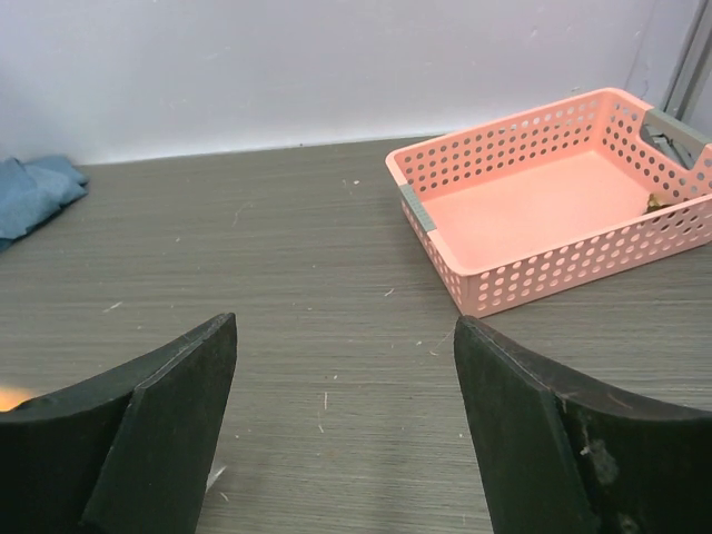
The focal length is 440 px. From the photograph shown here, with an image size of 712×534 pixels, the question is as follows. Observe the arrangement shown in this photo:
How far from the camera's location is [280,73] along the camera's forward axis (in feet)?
2.168

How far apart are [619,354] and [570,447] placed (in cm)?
36.9

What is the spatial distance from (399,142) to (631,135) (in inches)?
11.89

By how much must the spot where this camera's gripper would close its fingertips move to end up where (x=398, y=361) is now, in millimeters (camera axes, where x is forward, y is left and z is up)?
(266, -48, -66)

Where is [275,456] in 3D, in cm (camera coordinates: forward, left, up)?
(37.4, 6.4, -15.9)

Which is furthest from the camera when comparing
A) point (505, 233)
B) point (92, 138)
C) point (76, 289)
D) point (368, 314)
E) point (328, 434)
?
point (92, 138)

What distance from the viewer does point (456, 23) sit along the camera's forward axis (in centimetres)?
57.8

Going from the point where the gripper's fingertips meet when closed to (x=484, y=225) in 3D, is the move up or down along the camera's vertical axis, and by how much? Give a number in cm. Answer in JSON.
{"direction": "up", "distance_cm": 7.3}

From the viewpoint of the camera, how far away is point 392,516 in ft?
1.072

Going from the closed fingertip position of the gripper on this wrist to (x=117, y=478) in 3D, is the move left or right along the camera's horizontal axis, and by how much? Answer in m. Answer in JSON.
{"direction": "left", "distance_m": 0.038}

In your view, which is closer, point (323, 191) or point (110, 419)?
point (110, 419)

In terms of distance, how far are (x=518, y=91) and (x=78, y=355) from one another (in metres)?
0.672

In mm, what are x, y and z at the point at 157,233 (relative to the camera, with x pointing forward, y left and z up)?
(624, 276, 56)

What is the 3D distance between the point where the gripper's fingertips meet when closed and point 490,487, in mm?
66

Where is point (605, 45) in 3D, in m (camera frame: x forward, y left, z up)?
(0.570, -0.337, 0.299)

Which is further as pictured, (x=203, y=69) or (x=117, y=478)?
(x=203, y=69)

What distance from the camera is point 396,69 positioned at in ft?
2.075

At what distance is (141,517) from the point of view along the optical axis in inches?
3.30

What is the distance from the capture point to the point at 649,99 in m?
0.610

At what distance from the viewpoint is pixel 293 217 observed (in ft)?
1.934

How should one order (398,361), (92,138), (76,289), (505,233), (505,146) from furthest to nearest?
(92,138) > (76,289) > (505,146) > (505,233) > (398,361)

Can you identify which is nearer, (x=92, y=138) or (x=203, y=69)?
(x=203, y=69)

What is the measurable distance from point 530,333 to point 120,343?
43.9 cm

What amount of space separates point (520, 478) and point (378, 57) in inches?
25.05

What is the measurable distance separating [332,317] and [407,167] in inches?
7.83

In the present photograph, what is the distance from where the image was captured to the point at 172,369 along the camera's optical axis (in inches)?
3.83

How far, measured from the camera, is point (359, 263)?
50.9 centimetres
